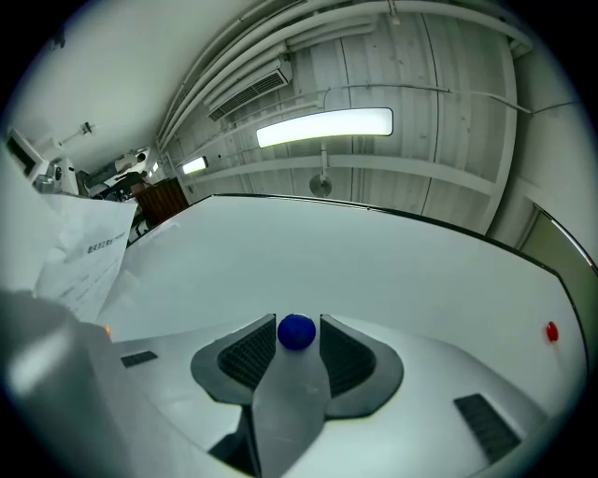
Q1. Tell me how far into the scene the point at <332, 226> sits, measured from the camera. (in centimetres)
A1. 23.5

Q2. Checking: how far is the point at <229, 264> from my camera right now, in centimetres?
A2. 18.6

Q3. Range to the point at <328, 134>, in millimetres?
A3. 896

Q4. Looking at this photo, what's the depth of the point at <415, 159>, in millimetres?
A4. 816

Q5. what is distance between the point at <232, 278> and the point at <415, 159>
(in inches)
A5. 54.2

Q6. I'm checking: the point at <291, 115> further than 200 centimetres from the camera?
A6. No

